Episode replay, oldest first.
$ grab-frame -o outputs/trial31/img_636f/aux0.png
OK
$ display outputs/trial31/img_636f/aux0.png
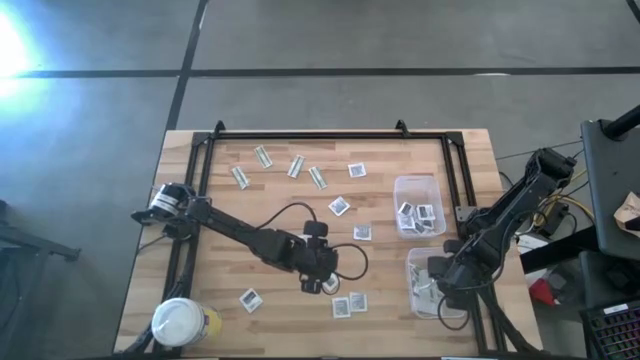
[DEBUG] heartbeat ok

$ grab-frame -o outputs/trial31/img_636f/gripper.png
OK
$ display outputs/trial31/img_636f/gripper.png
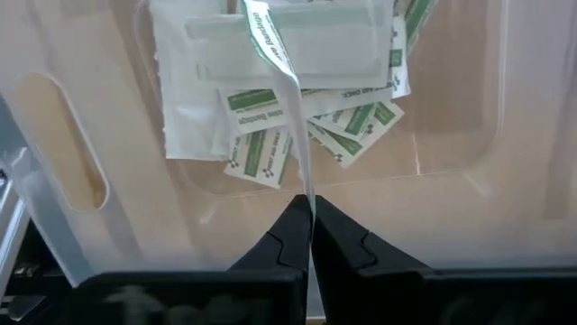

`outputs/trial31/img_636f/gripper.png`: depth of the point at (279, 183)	6.6 inches
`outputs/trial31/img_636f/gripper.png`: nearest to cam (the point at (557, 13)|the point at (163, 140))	the point at (557, 13)
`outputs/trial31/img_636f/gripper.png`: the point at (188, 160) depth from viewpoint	7.0 inches
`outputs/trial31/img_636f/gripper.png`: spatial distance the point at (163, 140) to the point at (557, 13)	8.0 inches
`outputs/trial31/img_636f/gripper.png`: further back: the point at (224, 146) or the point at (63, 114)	the point at (63, 114)
